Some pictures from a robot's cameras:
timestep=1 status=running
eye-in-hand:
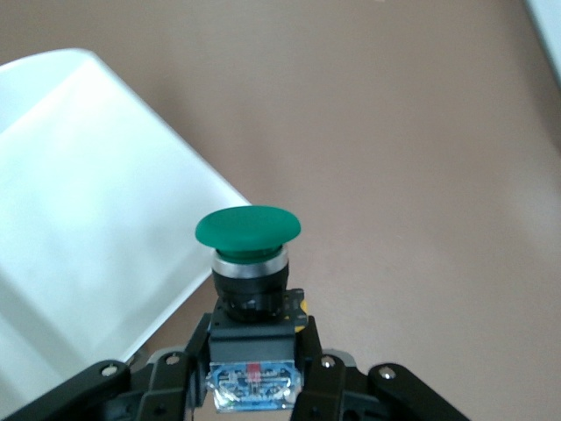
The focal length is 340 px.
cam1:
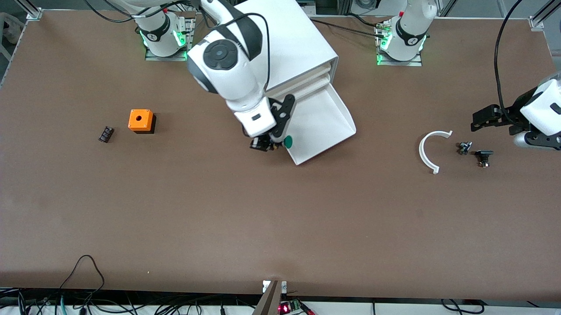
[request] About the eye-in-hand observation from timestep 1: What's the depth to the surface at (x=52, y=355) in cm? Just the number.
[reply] 31.7
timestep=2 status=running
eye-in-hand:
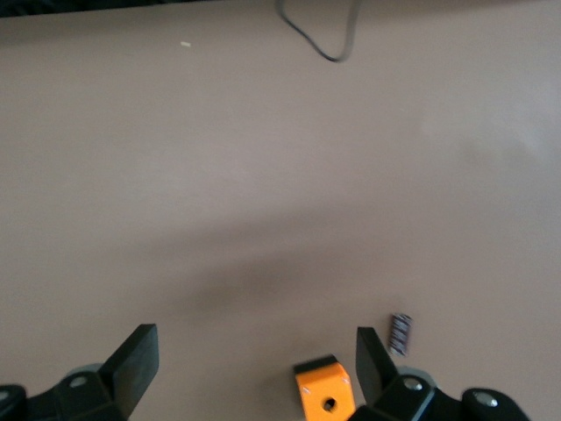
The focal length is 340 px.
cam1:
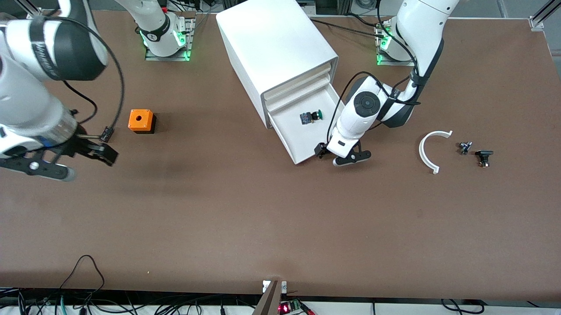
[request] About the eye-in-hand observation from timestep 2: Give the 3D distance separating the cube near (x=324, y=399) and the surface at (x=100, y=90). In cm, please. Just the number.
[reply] 54.4
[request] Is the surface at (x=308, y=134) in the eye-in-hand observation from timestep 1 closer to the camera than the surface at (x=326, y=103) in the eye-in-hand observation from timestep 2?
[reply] yes
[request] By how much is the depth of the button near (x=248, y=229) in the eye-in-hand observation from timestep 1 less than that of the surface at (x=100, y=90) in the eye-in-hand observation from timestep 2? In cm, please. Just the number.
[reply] 34.9
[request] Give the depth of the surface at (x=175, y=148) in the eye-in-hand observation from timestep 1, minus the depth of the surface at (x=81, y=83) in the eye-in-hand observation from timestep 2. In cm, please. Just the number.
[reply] -11.6
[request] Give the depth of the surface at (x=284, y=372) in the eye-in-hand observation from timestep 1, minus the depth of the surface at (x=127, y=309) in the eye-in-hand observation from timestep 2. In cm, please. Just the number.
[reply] -36.8
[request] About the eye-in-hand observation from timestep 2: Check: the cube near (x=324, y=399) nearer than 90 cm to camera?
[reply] yes
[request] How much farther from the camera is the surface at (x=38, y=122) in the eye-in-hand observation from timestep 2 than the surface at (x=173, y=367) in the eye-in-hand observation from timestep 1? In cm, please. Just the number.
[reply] 34.9
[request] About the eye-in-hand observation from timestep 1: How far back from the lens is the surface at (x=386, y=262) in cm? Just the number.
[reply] 41.4
